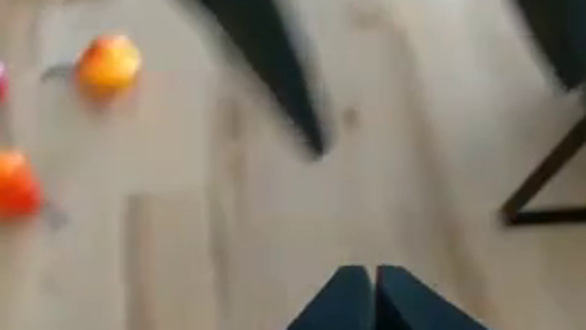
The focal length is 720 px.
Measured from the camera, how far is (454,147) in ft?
1.37

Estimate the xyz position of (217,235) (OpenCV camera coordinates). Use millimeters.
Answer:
(-37, 35, 363)

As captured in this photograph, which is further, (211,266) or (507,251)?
(507,251)

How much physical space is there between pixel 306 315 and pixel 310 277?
0.28 meters

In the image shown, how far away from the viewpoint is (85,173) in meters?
0.37

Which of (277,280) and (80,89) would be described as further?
(80,89)

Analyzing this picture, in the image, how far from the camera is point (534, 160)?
42.1cm

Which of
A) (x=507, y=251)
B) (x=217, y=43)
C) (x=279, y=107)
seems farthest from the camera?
(x=217, y=43)

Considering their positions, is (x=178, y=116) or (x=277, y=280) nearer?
(x=277, y=280)

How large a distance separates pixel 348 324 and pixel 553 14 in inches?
3.63

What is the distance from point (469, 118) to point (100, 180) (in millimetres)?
215

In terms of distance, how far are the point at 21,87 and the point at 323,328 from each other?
348mm

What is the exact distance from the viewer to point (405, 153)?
0.41 meters

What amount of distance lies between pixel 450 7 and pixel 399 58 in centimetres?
6.3

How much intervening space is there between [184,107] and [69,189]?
78 millimetres

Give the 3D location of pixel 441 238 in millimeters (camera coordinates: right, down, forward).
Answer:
(79, 39, 382)

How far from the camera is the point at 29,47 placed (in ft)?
1.33

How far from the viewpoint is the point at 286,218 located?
37.4 cm

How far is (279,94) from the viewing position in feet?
0.44

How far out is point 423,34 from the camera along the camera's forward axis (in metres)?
0.46

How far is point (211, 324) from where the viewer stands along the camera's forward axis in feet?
1.11

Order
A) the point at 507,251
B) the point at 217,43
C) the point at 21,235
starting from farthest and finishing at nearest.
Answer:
the point at 217,43
the point at 507,251
the point at 21,235

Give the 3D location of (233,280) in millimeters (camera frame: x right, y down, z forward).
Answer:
(-29, 56, 352)
